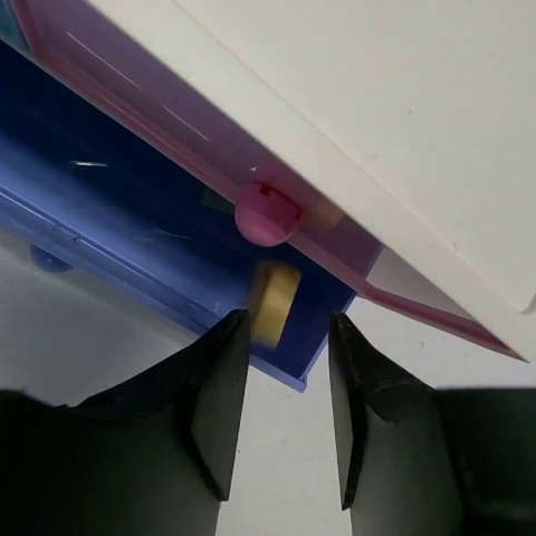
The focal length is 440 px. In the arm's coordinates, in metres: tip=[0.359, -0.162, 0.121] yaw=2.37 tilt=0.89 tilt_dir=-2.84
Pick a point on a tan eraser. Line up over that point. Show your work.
Tan eraser: at (276, 299)
Where the gripper would land: (279, 317)
Error right in the picture ≈ -0.001 m
Error up in the picture ≈ 0.007 m
Picture right, in the arm's axes = (cos(yaw), sin(yaw)) = (cos(2.37), sin(2.37)) = (-0.717, 0.697)
Picture up, in the arm's axes = (-sin(yaw), cos(yaw)) = (-0.697, -0.717)
Move = error right × picture right + error up × picture up = -0.001 × (-0.717, 0.697) + 0.007 × (-0.697, -0.717) = (-0.004, -0.006) m
Goal = tip + move = (0.359, -0.162) + (-0.004, -0.006) = (0.355, -0.168) m
Length of the move = √((-0.004)² + (-0.006)²) = 0.007 m
Lined up already (within 0.02 m)? 0.007 < 0.02, so yes
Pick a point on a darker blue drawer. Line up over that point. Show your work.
Darker blue drawer: at (99, 223)
Where the gripper would land: (279, 317)
Error right in the picture ≈ -0.047 m
Error up in the picture ≈ 0.031 m
Picture right, in the arm's axes = (cos(yaw), sin(yaw)) = (cos(2.37), sin(2.37)) = (-0.717, 0.697)
Picture up, in the arm's axes = (-sin(yaw), cos(yaw)) = (-0.697, -0.717)
Move = error right × picture right + error up × picture up = -0.047 × (-0.717, 0.697) + 0.031 × (-0.697, -0.717) = (0.012, -0.055) m
Goal = tip + move = (0.359, -0.162) + (0.012, -0.055) = (0.371, -0.217) m
Length of the move = √(0.012² + (-0.055)²) = 0.056 m
Lined up already (within 0.02 m)? 0.056 ≥ 0.02, so no
